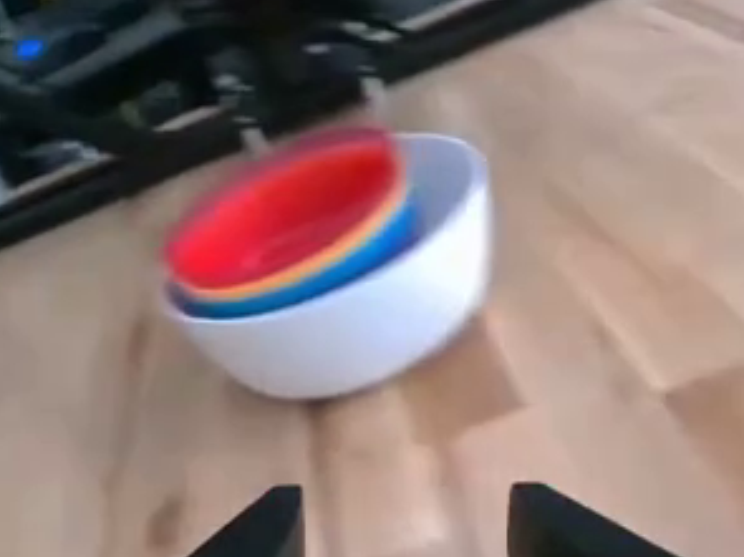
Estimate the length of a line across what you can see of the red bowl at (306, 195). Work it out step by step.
Actual span ~ 12.0 cm
Edge pixels: (173, 277), (394, 144)
Apparent span = sqrt((394 - 173)**2 + (277 - 144)**2) = 258 px
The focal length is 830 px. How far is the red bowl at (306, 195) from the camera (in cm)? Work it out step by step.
Distance = focal length * actual span / apparent span = 830 * 12.0 / 258 = 38.6 cm
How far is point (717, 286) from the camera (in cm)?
33.2
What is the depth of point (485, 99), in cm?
59.9
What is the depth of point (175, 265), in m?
0.374
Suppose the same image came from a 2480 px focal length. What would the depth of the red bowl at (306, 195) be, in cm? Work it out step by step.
Distance = focal length * actual span / apparent span = 2480 * 12.0 / 258 = 115.3 cm
